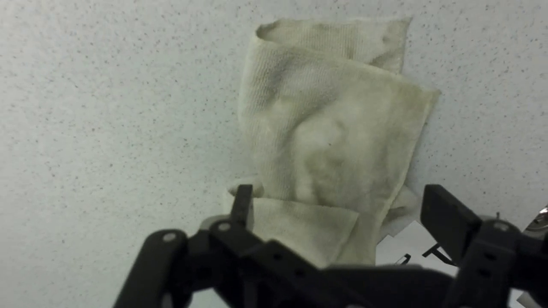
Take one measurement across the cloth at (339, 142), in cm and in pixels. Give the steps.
True span ≈ 13.7 cm
Edge pixels: (246, 143), (416, 142)
Apparent span = √((416 - 246)² + (143 - 142)²) = 170 px
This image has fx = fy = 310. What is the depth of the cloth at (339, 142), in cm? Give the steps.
Depth = focal length · true span / apparent span = 310 · 13.7 / 170 = 25.0 cm
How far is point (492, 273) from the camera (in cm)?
8.4
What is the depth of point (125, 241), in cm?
31.8
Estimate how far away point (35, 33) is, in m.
0.235
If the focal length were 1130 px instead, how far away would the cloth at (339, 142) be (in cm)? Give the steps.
Depth = focal length · true span / apparent span = 1130 · 13.7 / 170 = 91.1 cm
